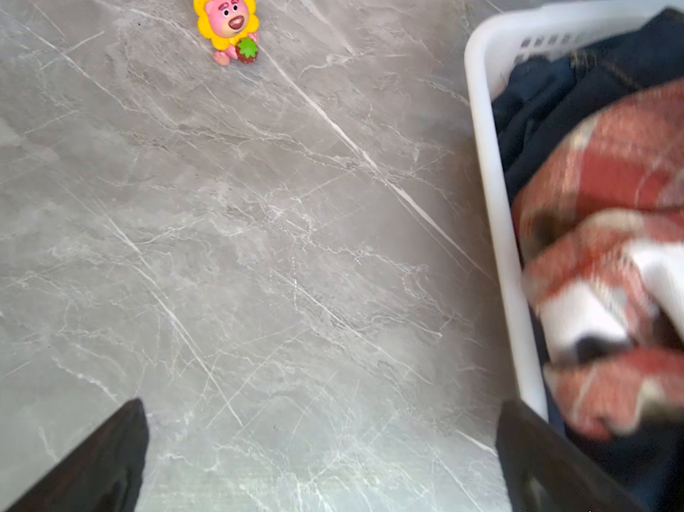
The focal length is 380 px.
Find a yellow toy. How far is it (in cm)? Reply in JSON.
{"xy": [224, 6], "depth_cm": 31.8}
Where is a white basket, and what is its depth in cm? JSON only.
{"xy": [508, 37], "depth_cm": 28.2}
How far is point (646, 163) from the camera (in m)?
0.214
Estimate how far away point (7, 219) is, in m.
0.304
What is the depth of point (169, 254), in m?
0.309
